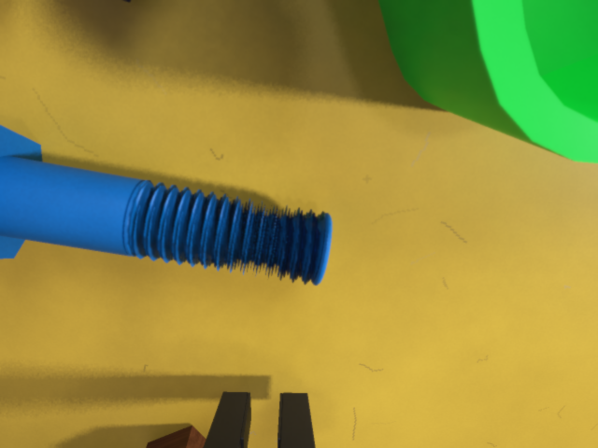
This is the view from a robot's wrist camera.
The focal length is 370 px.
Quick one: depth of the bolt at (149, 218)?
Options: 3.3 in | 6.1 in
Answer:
3.3 in
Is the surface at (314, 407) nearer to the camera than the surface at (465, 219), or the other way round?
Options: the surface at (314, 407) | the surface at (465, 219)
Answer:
the surface at (465, 219)
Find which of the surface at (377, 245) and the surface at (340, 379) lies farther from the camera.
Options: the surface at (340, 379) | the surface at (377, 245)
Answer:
the surface at (340, 379)
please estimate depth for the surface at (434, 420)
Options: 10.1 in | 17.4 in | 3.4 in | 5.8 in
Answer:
5.8 in
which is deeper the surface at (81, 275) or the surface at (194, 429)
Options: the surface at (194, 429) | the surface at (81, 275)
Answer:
the surface at (194, 429)
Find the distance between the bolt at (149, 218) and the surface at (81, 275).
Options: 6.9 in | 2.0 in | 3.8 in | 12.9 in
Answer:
2.0 in
